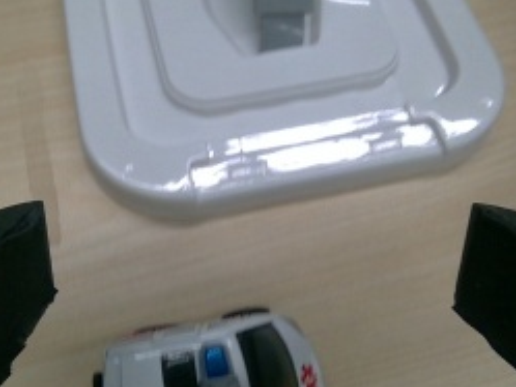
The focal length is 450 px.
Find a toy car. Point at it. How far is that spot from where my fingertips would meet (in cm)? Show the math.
Where the fingertips would meet: pixel (251, 228), depth ~ 11.4 cm
Toy car: pixel (206, 383), depth ~ 10.3 cm
Ahead = object depth - fingertip depth = 10.3 - 11.4 = -1.1 cm
Right of the fingertips ~ -1.1 cm
Down from the fingertips ~ 3.5 cm
Total distance = sqrt(ahead**2 + right**2 + down**2) = sqrt((-1.1)**2 + (-1.1)**2 + 3.5**2) = 3.8 cm
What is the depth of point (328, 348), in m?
0.147
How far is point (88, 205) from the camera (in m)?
0.170
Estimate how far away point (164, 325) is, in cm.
15.0
